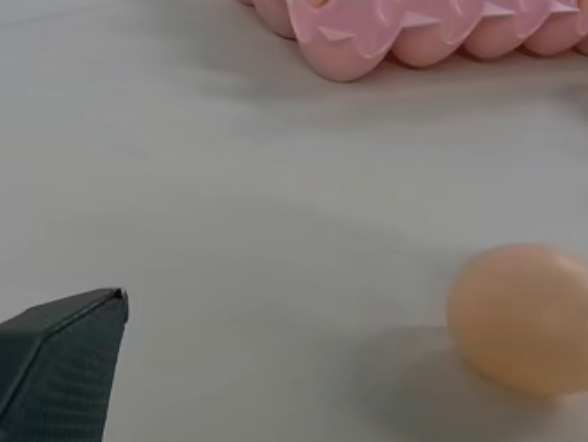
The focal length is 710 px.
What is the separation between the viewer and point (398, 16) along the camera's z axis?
0.316 meters

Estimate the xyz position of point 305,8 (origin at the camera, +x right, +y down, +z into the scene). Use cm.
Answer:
(0.5, -9.2, 30.9)

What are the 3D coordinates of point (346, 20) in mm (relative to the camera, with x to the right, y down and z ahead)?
(23, -87, 313)

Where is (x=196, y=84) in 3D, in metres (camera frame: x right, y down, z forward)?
(-0.041, -0.057, 0.303)

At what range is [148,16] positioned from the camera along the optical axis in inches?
13.81

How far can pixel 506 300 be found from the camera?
16.5 cm

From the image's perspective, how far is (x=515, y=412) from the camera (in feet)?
0.573

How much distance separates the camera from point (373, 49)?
307 mm

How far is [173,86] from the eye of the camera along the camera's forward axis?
0.298 meters

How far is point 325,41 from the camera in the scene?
0.984 feet

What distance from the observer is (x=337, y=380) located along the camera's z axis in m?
0.174

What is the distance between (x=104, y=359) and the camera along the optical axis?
9.3 centimetres
